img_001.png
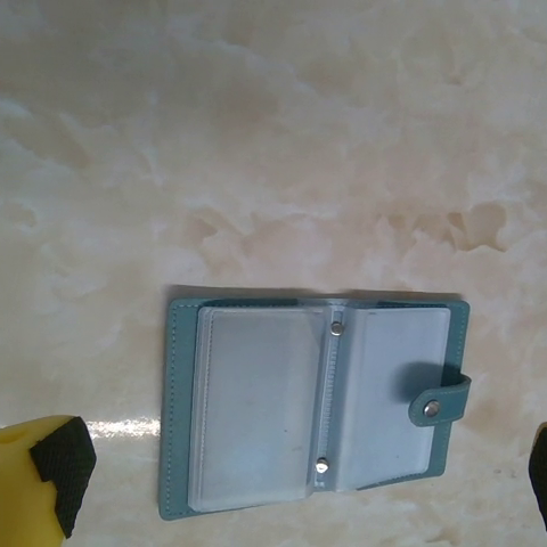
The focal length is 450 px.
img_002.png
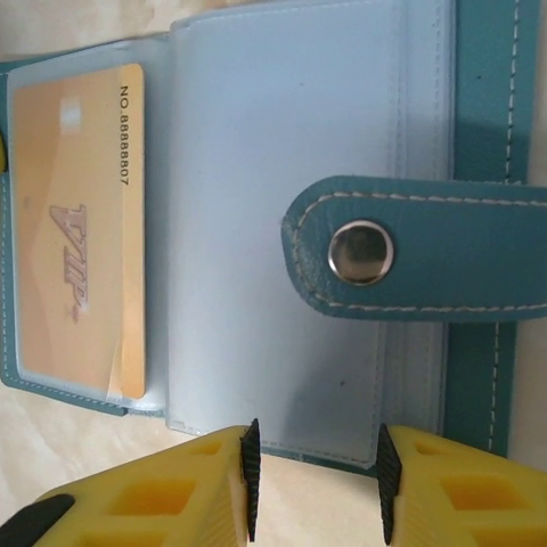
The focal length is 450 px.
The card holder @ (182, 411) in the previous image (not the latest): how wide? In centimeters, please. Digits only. 10.0
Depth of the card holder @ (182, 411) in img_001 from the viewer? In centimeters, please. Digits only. 19.5
